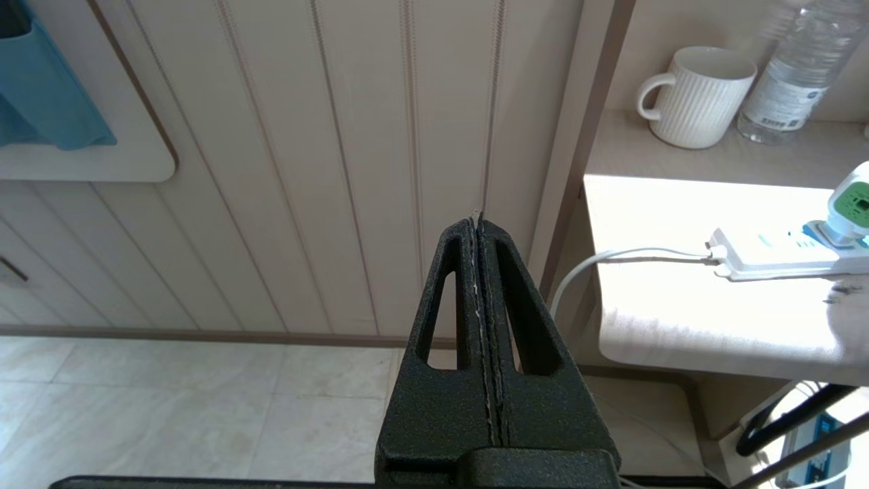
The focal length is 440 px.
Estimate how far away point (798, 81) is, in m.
0.499
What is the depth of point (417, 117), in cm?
67.3
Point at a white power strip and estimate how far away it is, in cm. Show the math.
Position in the image: (770, 253)
Edge pixels: (788, 229), (791, 276)
Size in the image = sqrt((791 - 788)^2 + (276 - 229)^2) = 47 px
Actual size ≈ 4.6 cm
Depth = focal length * actual size / size in the image = 440 * 4.6 / 47 = 43.1 cm
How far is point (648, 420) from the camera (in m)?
1.055
